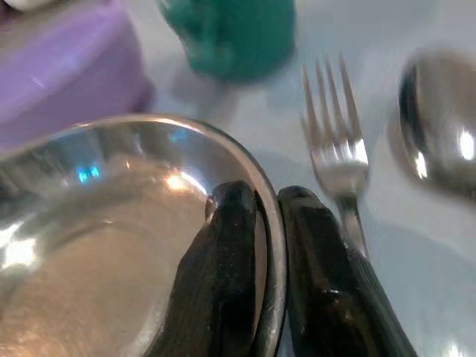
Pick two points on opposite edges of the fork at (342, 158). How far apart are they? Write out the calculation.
Actual size ≈ 2.3 cm
Edge pixels: (313, 166), (366, 153)
Size in pixels = √((366 − 313)² + (166 − 153)²) = 55 px
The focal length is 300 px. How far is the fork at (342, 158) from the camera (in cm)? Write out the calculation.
Depth = focal length × actual size ÷ size in pixels = 300 × 2.3 ÷ 55 = 12.5 cm
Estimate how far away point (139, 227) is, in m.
0.15
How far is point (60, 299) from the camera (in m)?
0.14
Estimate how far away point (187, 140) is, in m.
0.14
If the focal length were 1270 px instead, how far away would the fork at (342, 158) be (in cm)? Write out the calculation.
Depth = focal length × actual size ÷ size in pixels = 1270 × 2.3 ÷ 55 = 53.1 cm
